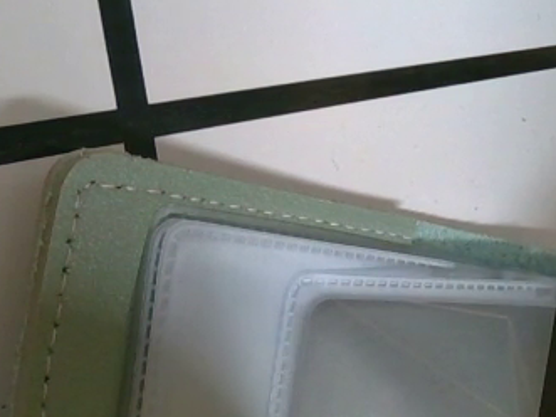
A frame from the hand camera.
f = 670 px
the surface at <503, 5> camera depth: 11.5 centimetres
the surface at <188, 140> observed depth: 8.5 centimetres
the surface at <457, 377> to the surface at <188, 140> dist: 5.7 centimetres
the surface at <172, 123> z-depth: 8.4 centimetres
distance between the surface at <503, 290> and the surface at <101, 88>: 6.9 centimetres
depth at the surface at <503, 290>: 10.7 centimetres
